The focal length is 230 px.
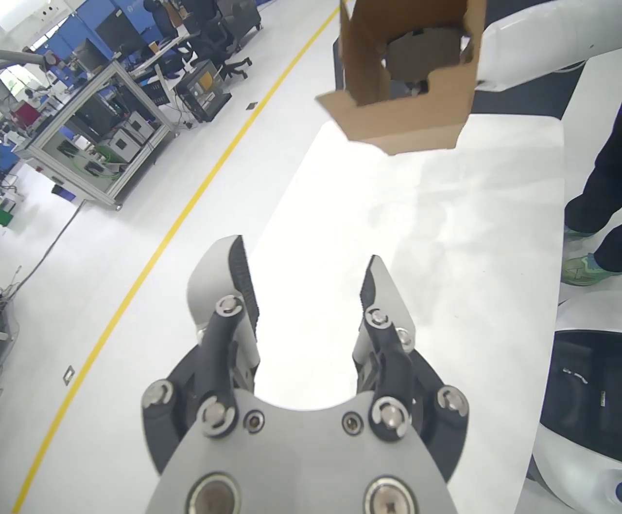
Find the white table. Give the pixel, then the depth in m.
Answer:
[461, 291], 0.388 m

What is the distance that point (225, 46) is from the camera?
2.653 metres

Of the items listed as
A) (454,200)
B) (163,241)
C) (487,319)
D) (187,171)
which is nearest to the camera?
(487,319)

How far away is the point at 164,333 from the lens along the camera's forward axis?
4.861 ft

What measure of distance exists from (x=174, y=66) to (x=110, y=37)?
623 millimetres

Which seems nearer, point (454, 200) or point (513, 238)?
point (513, 238)

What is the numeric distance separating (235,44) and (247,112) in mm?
1608

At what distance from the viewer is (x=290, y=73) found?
7.926 ft

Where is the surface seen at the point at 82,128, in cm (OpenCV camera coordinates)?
(-242.1, -143.7, 234.7)

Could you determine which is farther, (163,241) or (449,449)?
(163,241)

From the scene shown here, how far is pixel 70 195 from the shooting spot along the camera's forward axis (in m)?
3.047

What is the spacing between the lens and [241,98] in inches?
101.37

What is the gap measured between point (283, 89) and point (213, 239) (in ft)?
5.753

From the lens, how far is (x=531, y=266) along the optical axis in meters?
0.362

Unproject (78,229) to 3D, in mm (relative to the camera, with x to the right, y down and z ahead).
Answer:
(-2671, -353, 2617)

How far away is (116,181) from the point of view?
235.2cm

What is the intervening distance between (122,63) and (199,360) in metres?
3.515

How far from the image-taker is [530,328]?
1.079 feet

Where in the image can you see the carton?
[412, 121]
